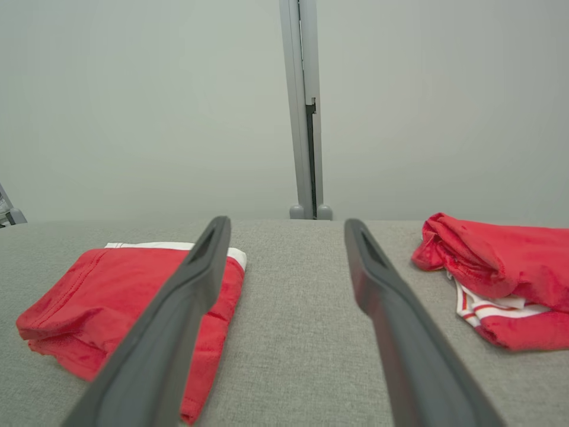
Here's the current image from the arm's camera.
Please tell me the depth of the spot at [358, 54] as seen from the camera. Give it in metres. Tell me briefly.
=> Estimated at 0.560 m.
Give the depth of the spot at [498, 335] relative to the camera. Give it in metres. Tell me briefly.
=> Estimated at 0.215 m.
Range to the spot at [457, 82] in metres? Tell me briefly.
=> About 0.548 m.
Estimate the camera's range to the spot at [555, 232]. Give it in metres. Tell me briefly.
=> It's about 0.317 m away.
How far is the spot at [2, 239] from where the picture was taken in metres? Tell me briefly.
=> 0.510 m.
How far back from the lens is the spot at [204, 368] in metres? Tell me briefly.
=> It's roughly 0.213 m from the lens.
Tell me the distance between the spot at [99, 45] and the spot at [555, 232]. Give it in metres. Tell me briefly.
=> About 0.902 m, straight-line.
